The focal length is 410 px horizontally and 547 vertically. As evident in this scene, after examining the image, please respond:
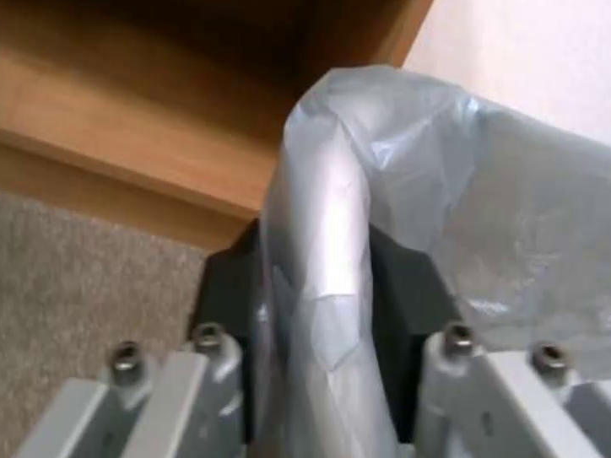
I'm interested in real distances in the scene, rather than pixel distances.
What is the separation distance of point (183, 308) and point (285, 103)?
0.794 feet

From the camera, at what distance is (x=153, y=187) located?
36.6 centimetres

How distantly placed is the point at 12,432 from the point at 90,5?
35.7 centimetres

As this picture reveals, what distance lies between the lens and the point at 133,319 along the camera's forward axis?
1.186 ft

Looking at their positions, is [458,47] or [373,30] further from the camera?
[458,47]

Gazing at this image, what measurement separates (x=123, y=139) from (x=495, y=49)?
58.9cm

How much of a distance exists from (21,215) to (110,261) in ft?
0.281

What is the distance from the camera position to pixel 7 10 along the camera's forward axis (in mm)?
394

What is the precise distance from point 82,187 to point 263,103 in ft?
0.740

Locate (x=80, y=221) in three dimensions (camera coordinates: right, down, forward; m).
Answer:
(-0.220, -0.006, 0.383)

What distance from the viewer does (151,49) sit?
464mm

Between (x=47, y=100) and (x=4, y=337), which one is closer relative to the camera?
(x=4, y=337)

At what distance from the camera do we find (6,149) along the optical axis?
13.10 inches

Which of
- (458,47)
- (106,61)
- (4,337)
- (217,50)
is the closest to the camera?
(4,337)

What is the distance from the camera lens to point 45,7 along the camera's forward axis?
1.387 ft

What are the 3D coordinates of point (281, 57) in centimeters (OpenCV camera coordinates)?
(-3.6, -18.1, 58.2)

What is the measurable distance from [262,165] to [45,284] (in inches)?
8.78

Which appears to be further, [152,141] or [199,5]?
[199,5]

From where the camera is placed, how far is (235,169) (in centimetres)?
41.6

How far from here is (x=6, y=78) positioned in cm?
34.9

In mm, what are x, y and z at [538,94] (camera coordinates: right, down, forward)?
(396, -172, 739)

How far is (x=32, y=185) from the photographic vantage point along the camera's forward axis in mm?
360

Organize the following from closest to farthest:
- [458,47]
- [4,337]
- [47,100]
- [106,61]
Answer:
[4,337] → [47,100] → [106,61] → [458,47]
